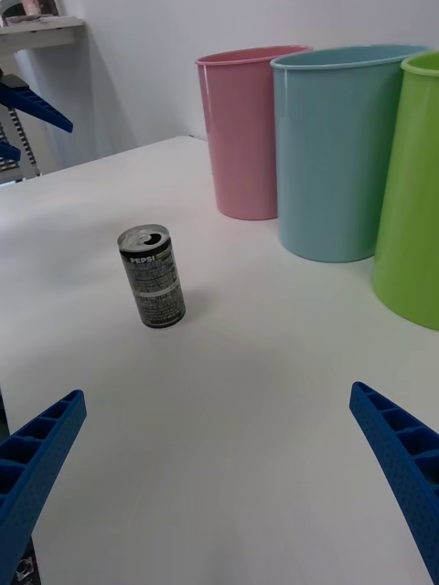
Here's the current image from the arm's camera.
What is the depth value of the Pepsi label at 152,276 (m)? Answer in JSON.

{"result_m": 0.352}

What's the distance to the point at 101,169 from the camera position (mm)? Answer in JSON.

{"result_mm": 871}

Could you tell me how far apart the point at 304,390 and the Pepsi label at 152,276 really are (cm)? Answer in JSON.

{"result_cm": 17.7}

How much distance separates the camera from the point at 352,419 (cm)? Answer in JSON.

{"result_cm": 28.9}

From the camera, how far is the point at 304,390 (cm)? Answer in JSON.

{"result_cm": 31.5}

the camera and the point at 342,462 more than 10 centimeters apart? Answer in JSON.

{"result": true}

